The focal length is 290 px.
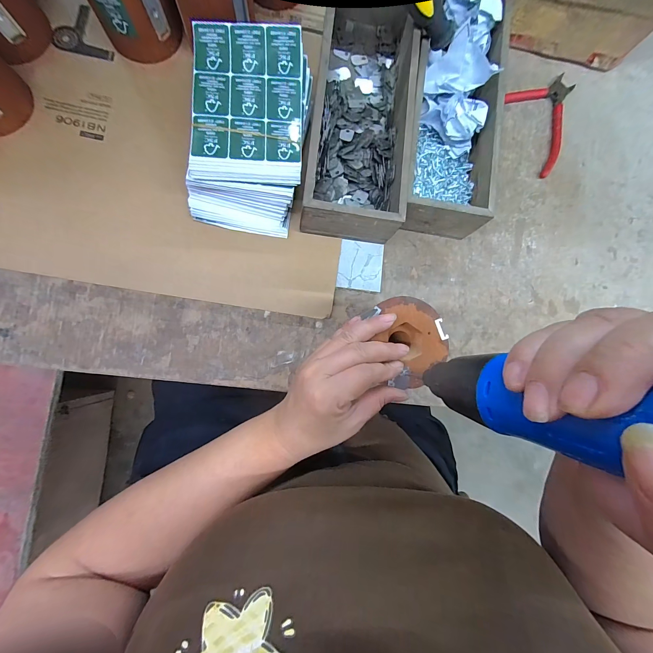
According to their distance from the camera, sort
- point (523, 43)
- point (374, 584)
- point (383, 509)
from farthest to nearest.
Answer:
1. point (523, 43)
2. point (383, 509)
3. point (374, 584)

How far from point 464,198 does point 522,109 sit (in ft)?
0.613

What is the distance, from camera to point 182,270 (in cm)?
32.9

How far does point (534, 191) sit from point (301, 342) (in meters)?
0.366

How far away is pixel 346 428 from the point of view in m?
0.228

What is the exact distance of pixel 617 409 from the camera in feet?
0.278

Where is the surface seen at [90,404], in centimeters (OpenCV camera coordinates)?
(-64.5, 21.3, 80.4)

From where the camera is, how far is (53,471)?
714mm

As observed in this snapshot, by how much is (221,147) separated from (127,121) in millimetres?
145

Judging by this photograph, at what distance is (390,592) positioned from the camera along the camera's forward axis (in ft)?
0.486

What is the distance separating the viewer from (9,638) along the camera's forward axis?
0.176 meters

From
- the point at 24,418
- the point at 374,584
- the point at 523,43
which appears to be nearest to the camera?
the point at 374,584

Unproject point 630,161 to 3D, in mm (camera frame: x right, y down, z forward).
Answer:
(417, -226, 404)

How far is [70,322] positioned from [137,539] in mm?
235

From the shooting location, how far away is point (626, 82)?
0.426 meters

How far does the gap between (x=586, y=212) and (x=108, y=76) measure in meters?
0.613

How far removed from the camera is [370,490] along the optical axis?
0.671ft

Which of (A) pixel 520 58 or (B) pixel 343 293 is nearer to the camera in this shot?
(B) pixel 343 293

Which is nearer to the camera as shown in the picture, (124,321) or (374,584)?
(374,584)

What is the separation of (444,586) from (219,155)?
1.174 ft

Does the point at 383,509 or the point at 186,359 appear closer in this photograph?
the point at 383,509

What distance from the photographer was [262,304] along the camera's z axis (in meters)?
0.335

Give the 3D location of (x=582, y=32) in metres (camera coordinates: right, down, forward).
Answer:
(0.328, -0.376, 0.376)
